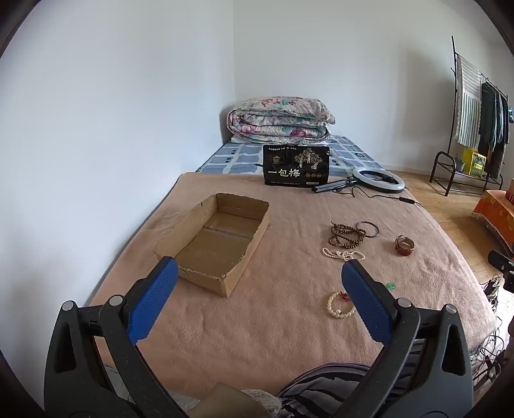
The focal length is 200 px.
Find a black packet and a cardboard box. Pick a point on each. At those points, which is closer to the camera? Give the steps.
Black packet: pixel (296, 165), depth ≈ 68.0 cm
Cardboard box: pixel (218, 244), depth ≈ 44.9 cm
Comparison: 44.9 < 68.0
Answer: cardboard box
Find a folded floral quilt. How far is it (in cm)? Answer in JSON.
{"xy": [279, 121], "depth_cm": 126.8}
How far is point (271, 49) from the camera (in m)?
1.365
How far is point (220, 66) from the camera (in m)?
1.124
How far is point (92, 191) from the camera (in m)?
0.338
